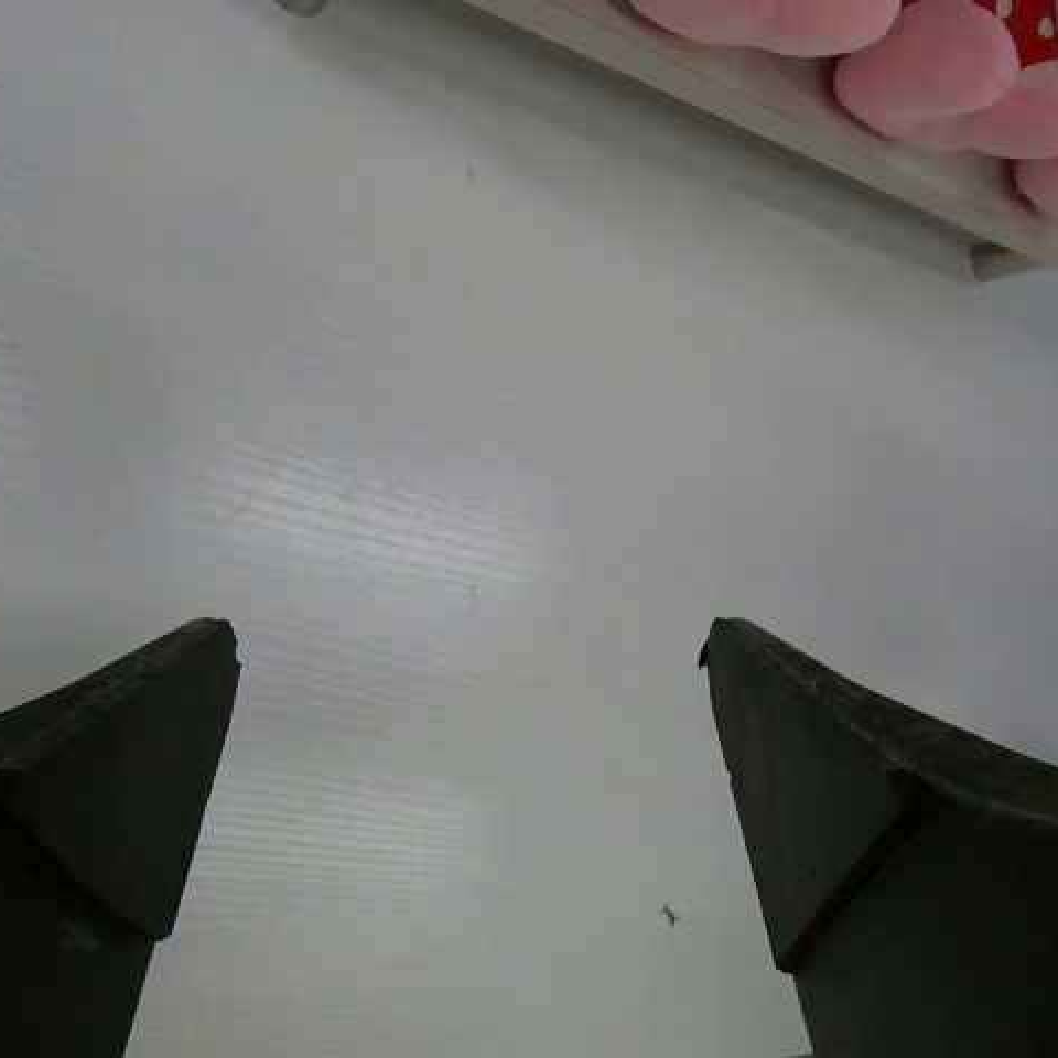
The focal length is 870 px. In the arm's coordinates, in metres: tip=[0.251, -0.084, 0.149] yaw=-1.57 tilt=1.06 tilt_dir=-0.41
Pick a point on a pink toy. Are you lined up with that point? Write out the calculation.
Pink toy: pixel (975, 76)
Spot straight below the gripper: (220, 609)
Gap right in the image ~ 0.211 m
Gap up in the image ~ 0.177 m
Image right, in the arm's axes = (cos(yaw), sin(yaw)) = (cos(-1.57), sin(-1.57)) = (0.001, -1.000)
Image up, in the arm's axes = (-sin(yaw), cos(yaw)) = (1.000, 0.001)
Move = gap right * image right + gap up * image up = 0.211 * (0.001, -1.000) + 0.177 * (1.000, 0.001) = (0.177, -0.211) m
Target = tip + move = (0.251, -0.084) + (0.177, -0.211) = (0.428, -0.295) m
Distance to move = sqrt(0.177**2 + (-0.211)**2) = 0.275 m
Lined up (within 0.02 m)? 0.275 >= 0.02, so no
